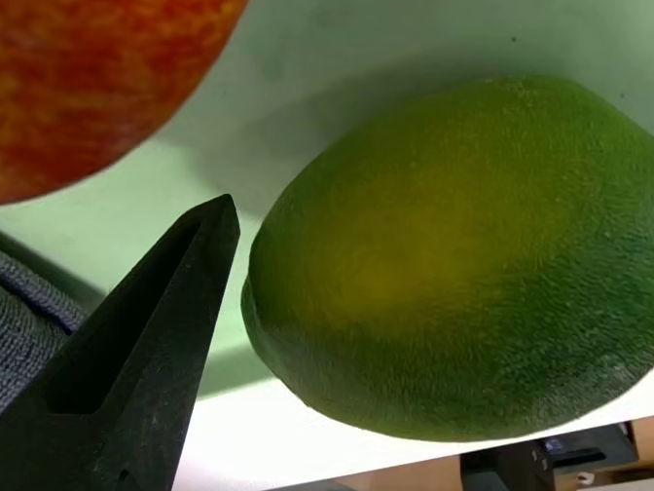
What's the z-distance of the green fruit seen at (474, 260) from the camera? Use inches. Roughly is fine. 3 inches
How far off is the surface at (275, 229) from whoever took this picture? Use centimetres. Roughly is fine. 11 centimetres
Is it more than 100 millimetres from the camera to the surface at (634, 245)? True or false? false
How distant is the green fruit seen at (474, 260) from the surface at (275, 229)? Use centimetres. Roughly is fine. 4 centimetres
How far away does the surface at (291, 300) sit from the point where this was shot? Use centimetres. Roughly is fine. 10 centimetres
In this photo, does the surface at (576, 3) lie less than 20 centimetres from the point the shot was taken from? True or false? true
